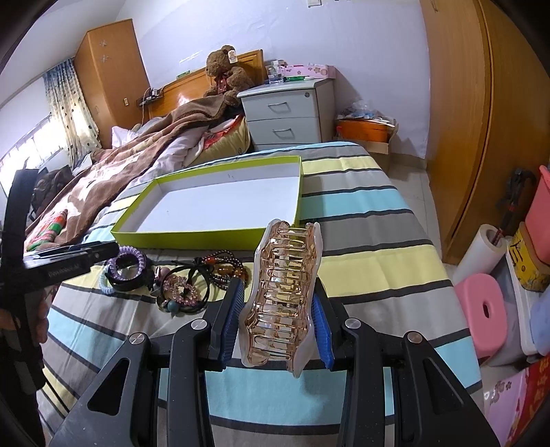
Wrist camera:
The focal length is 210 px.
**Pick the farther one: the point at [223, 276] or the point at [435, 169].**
the point at [435, 169]

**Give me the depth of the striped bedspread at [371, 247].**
192 mm

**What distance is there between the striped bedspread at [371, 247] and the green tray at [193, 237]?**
187 mm

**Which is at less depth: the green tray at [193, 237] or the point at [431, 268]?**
the point at [431, 268]

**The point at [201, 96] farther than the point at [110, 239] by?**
1123 mm

